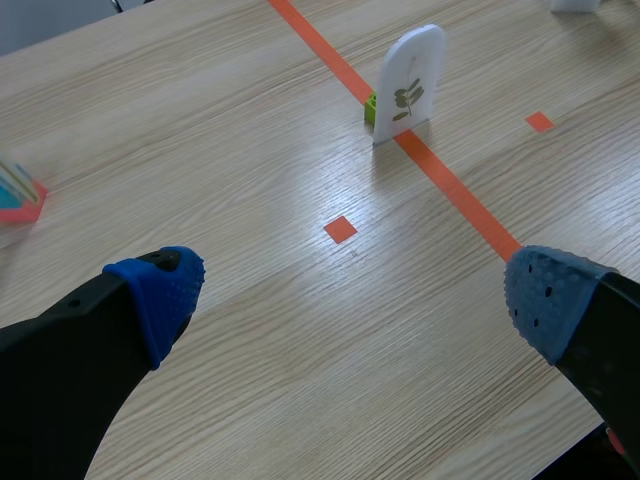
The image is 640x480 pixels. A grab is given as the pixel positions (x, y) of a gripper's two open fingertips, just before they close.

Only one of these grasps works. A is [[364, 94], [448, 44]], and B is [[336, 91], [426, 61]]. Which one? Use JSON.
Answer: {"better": "A", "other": "finger_hits_object"}

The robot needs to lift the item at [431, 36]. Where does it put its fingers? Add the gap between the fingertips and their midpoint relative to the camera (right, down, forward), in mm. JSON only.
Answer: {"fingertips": [[360, 76], [460, 65]], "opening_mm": 79, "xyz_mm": [68, -138, 305]}

